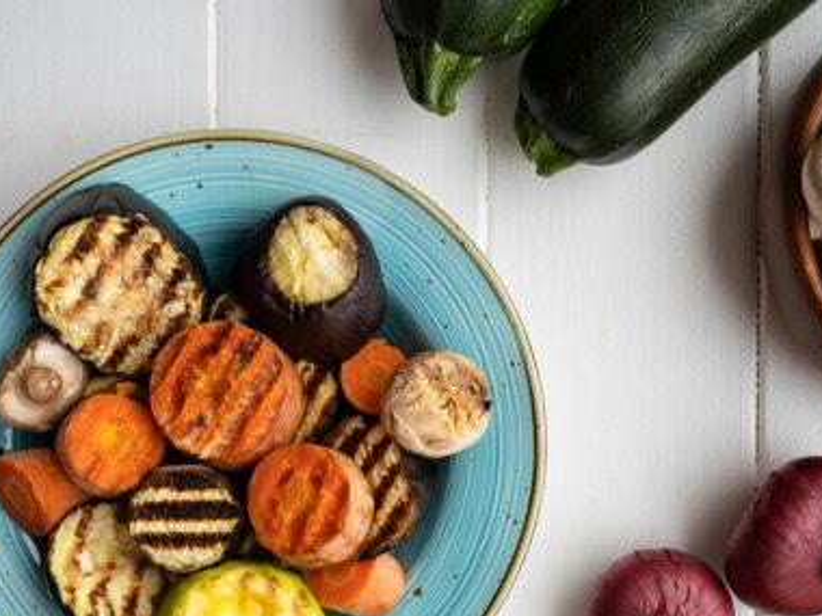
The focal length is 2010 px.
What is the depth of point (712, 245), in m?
0.773
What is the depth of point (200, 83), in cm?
76.4
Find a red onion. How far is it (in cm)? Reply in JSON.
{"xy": [810, 539], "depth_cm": 73.7}
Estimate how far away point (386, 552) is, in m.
0.716
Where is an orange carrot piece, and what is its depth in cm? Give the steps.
Pixel: (109, 444)
Edge pixels: (59, 454), (161, 433)
Size in the image = sqrt((161 - 59)^2 + (454 - 433)^2) = 104 px
Actual size ≈ 3.6 cm
Distance from the camera = focal length * actual size / size in the image = 2010 * 3.6 / 104 = 69.6 cm
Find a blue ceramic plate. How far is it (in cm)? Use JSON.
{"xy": [416, 318], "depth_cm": 72.2}
